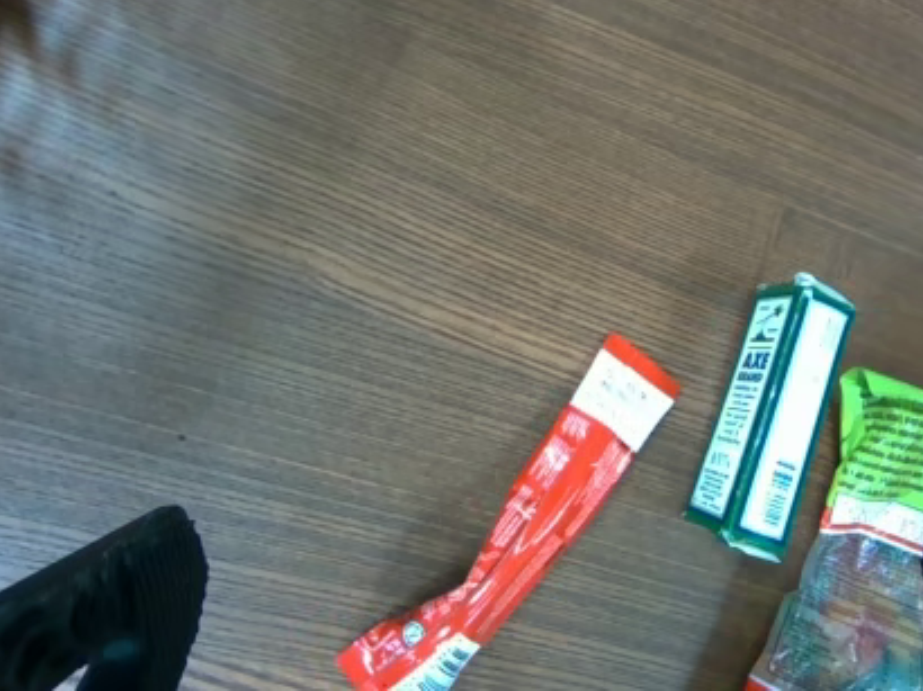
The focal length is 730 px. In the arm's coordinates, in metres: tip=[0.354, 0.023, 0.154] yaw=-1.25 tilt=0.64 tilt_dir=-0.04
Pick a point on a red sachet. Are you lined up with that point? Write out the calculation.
Red sachet: at (415, 649)
Spot straight below the gripper: (440, 446)
Gap right in the picture ~ -0.007 m
Gap up in the picture ~ -0.065 m
Picture right, in the arm's axes = (cos(yaw), sin(yaw)) = (cos(-1.25), sin(-1.25)) = (0.315, -0.949)
Picture up, in the arm's axes = (-sin(yaw), cos(yaw)) = (0.949, 0.315)
Move = gap right * picture right + gap up * picture up = -0.007 * (0.315, -0.949) + (-0.065) * (0.949, 0.315) = (-0.064, -0.014) m
Goal = tip + move = (0.354, 0.023) + (-0.064, -0.014) = (0.290, 0.009) m
Distance to move = sqrt((-0.064)**2 + (-0.014)**2) = 0.066 m
Lined up (within 0.02 m)? 0.066 >= 0.02, so no
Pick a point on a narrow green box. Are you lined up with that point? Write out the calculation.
Narrow green box: at (744, 500)
Spot straight below the gripper: (440, 446)
Gap right in the picture ~ 0.102 m
Gap up in the picture ~ -0.017 m
Picture right, in the arm's axes = (cos(yaw), sin(yaw)) = (cos(-1.25), sin(-1.25)) = (0.315, -0.949)
Picture up, in the arm's axes = (-sin(yaw), cos(yaw)) = (0.949, 0.315)
Move = gap right * picture right + gap up * picture up = 0.102 * (0.315, -0.949) + (-0.017) * (0.949, 0.315) = (0.016, -0.102) m
Goal = tip + move = (0.354, 0.023) + (0.016, -0.102) = (0.370, -0.079) m
Distance to move = sqrt(0.016**2 + (-0.102)**2) = 0.103 m
Lined up (within 0.02 m)? 0.103 >= 0.02, so no
